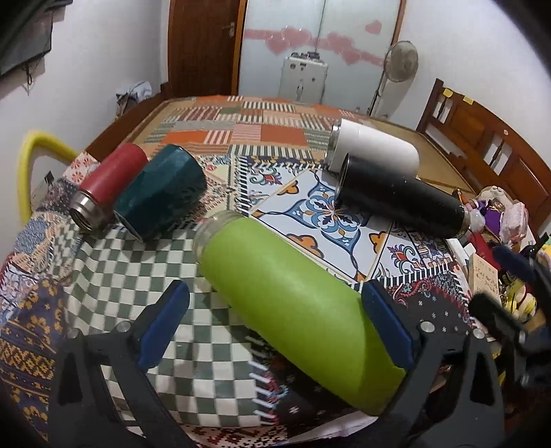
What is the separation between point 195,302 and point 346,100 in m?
2.35

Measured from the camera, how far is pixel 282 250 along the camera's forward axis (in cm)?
13.0

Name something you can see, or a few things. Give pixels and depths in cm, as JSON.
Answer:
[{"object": "patterned cloth", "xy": [131, 276], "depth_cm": 16.3}, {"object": "dark teal cup", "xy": [162, 196], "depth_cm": 17.1}, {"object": "red cup", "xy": [110, 179], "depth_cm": 18.3}, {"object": "black cup", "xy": [399, 199], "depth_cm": 22.0}, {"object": "white cup", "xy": [372, 148], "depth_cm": 25.0}, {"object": "green cup", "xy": [296, 303], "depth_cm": 10.7}]

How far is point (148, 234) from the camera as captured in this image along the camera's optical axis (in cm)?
17.3

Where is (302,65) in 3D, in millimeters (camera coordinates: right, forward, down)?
(214, 1336, -1242)

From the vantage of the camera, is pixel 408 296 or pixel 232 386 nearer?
pixel 232 386

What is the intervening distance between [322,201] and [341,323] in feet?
0.61

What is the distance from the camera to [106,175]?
0.592ft

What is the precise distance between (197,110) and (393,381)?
1178 millimetres

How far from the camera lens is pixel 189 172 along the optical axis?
0.613ft

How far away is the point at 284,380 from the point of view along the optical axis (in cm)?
12.2

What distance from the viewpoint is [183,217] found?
222mm

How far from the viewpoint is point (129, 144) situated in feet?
0.73

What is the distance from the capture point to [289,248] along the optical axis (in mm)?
134

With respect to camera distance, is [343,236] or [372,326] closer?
[372,326]

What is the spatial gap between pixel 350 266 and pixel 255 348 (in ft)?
0.39

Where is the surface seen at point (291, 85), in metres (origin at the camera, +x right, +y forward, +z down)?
(0.133, 1.475, -1.119)

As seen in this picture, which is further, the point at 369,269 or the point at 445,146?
the point at 445,146
